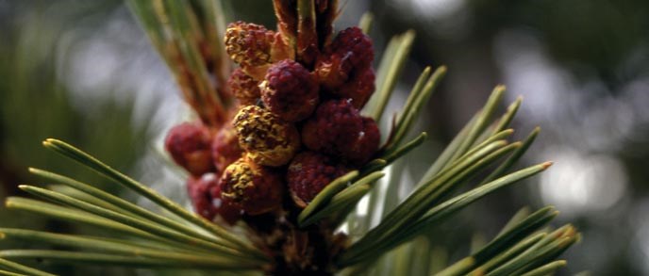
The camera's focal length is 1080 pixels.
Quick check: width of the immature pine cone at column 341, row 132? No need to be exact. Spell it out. Nine millimetres.
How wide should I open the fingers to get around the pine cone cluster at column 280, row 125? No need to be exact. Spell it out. Twenty-eight millimetres.
